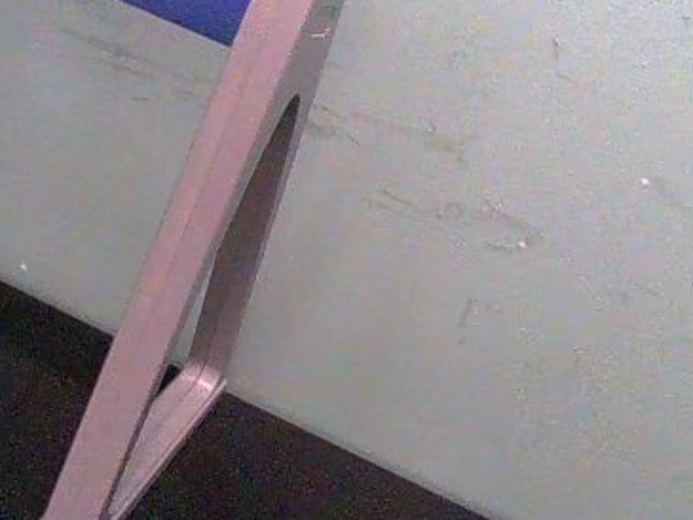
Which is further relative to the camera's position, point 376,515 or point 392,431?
point 392,431

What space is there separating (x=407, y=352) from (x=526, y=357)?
6.3 centimetres

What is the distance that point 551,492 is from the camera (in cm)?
42.7

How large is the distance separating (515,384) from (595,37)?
0.586 ft

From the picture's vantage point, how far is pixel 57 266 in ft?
1.468

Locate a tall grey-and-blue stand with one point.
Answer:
(234, 221)

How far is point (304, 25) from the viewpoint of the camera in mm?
257

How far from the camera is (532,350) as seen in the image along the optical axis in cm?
40.8

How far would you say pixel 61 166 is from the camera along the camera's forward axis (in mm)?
429

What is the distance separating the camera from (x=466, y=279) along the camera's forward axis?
0.404m

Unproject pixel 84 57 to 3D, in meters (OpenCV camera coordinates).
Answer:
(-0.146, -0.112, 0.410)

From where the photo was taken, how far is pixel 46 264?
1.471 ft

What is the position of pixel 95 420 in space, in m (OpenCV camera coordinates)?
(-0.096, 0.061, 0.274)

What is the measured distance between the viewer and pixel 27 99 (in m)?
0.422

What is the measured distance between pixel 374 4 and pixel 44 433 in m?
0.262

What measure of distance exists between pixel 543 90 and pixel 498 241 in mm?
77

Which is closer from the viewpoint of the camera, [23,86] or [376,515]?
[376,515]
